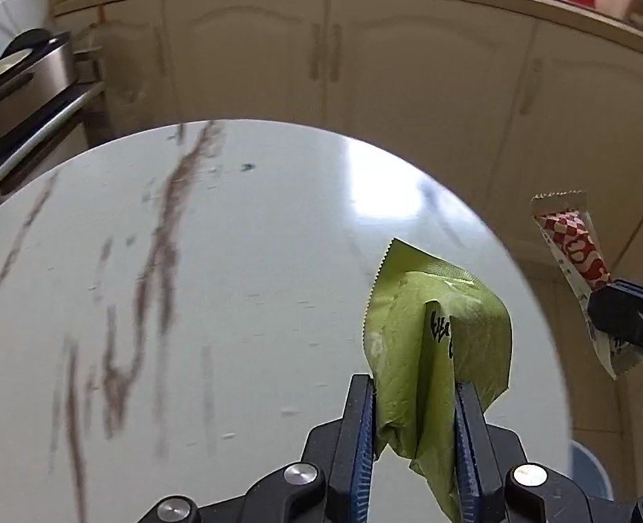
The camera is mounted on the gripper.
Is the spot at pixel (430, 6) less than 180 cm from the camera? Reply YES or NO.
YES
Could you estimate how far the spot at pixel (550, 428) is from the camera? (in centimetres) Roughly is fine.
23 cm or so.
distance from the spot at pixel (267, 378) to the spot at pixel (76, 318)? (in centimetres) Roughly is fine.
Somewhere around 17 cm.
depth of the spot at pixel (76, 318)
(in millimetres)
305 mm, roughly.
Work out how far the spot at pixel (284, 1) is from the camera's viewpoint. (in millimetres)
The depth is 868 mm.
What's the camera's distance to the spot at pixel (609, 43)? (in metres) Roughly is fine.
That's 0.69 m.
